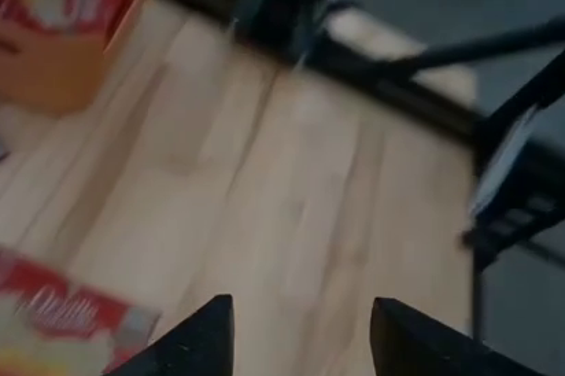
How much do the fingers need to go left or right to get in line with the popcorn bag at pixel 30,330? left 213 mm
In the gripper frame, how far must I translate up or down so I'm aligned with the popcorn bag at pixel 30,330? down 146 mm
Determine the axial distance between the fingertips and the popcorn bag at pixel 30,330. 232 mm
